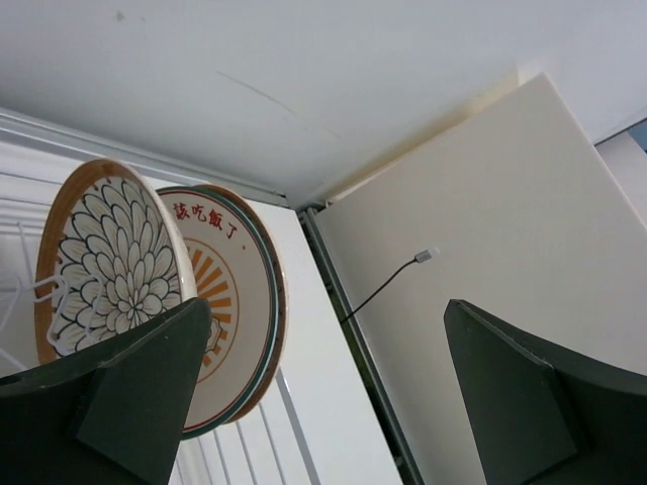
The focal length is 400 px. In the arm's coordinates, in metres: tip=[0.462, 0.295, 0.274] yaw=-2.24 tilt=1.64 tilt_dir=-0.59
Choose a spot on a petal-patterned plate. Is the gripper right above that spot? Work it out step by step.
Petal-patterned plate: at (111, 232)
Spot straight below the gripper: (6, 477)
Error right in the image ≈ -0.048 m (as if seen from straight overhead; perspective puts the point's pixel right of the landing spot)
Error up in the image ≈ 0.117 m
Image right, in the arm's axes = (cos(yaw), sin(yaw)) = (cos(-2.24), sin(-2.24)) = (-0.620, -0.784)
Image up, in the arm's axes = (-sin(yaw), cos(yaw)) = (0.784, -0.620)
Move = error right · image right + error up · image up = -0.048 · (-0.620, -0.784) + 0.117 · (0.784, -0.620) = (0.121, -0.035) m
Goal = tip + move = (0.462, 0.295) + (0.121, -0.035) = (0.583, 0.260) m
Length of the move = √(0.121² + (-0.035)²) = 0.126 m
Lined up (within 0.02 m)? 0.126 ≥ 0.02, so no
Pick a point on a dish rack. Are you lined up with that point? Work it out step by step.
Dish rack: at (250, 450)
Spot straight below the gripper: (6, 477)
Error right in the image ≈ 0.219 m
Error up in the image ≈ 0.078 m
Image right, in the arm's axes = (cos(yaw), sin(yaw)) = (cos(-2.24), sin(-2.24)) = (-0.620, -0.784)
Image up, in the arm's axes = (-sin(yaw), cos(yaw)) = (0.784, -0.620)
Move = error right · image right + error up · image up = 0.219 · (-0.620, -0.784) + 0.078 · (0.784, -0.620) = (-0.075, -0.220) m
Goal = tip + move = (0.462, 0.295) + (-0.075, -0.220) = (0.387, 0.075) m
Length of the move = √((-0.075)² + (-0.220)²) = 0.232 m
Lined up (within 0.02 m)? 0.232 ≥ 0.02, so no
